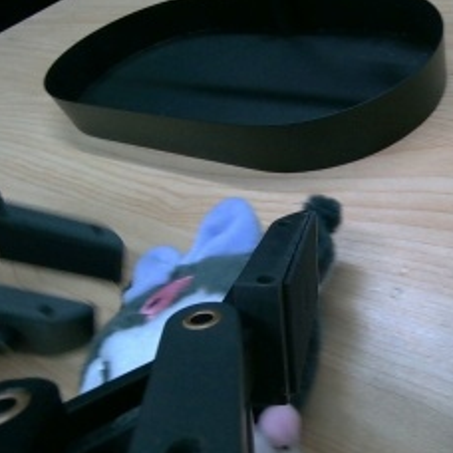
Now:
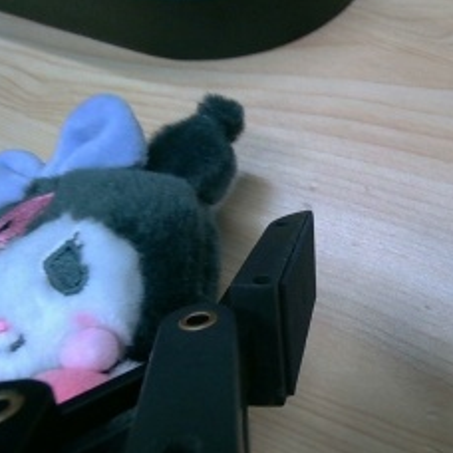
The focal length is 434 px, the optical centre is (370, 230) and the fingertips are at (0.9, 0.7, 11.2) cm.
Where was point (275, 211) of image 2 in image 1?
[368, 296]
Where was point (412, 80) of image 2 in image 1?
out of view
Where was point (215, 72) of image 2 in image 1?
[316, 180]
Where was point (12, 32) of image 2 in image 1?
[164, 163]
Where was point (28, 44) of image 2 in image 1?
[173, 171]
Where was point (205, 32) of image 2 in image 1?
[309, 148]
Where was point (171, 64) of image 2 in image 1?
[280, 176]
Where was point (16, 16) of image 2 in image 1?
[165, 152]
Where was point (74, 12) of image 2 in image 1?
[209, 144]
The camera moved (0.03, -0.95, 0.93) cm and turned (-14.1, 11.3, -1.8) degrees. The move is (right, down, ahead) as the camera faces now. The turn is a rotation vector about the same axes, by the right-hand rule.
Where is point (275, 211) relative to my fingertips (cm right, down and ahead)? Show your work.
In image 1: (368, 296)
Lens distortion: small
Corrected for the turn = (368, 296) rotated by (14.1, -11.3, 1.8) degrees = (281, 187)
Disparity in y = 187 - 211 = -24 px
Pixels from centre = 187 - 230 = -43 px
Depth = (focal length · move down - pixels from centre · move ahead) / disparity = (434 · (-0.95) - (-43) · 0.93) / (-24) = (-412.3 - (-39.99)) / (-24) = -372.31 / (-24) = 15.5 cm
Right of the camera = (x - centre x) · depth / focal length = (275 - 370) · 15.5 / 434 = -3.4 cm
Down from the camera = (y - centre y) · depth / focal length = (211 - 230) · 15.5 / 434 = -0.7 cm
Offset = (right, down, depth) - fingertips = (-3.4, -0.7, 15.5) - (0.9, 0.7, 11.2) = (-4.3, -1.4, 4.3) cm
Is that point where the fingertips would close? no
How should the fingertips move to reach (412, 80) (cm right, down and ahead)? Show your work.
In image 1: out of view, so can't triangulate
Depth by eye ≈ 18.3 cm
Right of the camera = (x - centre x) · depth / focal length = (412 - 370) · 18.3 / 434 = 1.8 cm
Down from the camera = (y - centre y) · depth / focal length = (80 - 230) · 18.3 / 434 = -6.3 cm
Offset = (right, down, depth) - fingertips = (1.8, -6.3, 18.3) - (0.9, 0.7, 11.2) = (0.9, -7.0, 7.1) cm
Is that point where the fingertips would close? no
